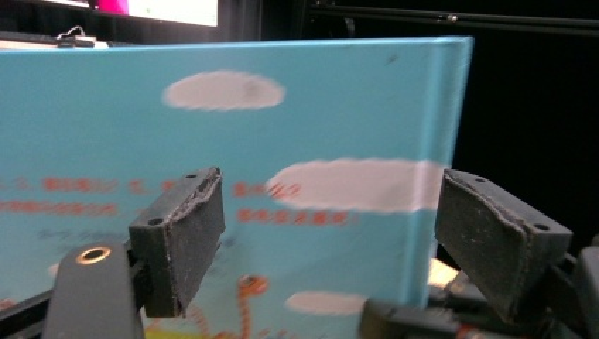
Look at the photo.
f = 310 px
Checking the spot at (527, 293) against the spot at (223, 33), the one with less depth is the spot at (527, 293).
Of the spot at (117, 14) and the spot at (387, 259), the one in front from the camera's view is the spot at (387, 259).
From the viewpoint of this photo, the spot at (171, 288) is 7 cm away.
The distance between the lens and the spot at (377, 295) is 14 cm.
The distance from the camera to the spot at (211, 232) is 9 cm.
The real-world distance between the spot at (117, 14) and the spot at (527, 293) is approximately 198 cm.
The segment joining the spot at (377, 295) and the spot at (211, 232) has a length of 9 cm.
